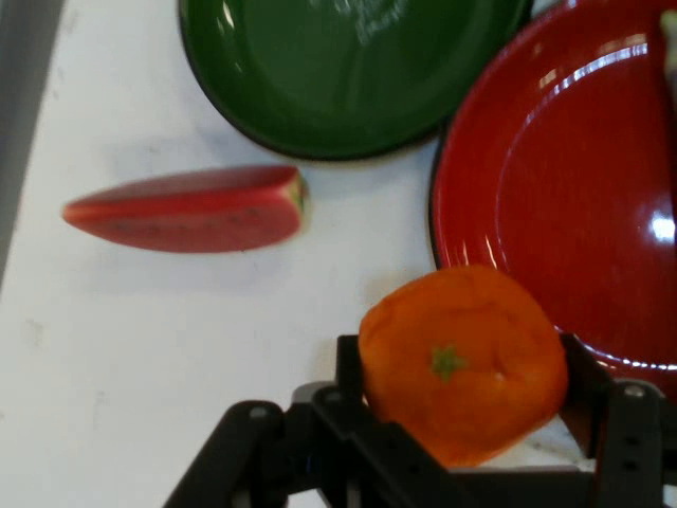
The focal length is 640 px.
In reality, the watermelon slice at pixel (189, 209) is 5.1 cm wide.
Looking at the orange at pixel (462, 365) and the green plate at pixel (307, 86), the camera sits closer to the orange.
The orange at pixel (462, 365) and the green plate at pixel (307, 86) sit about 30.0 cm from each other.
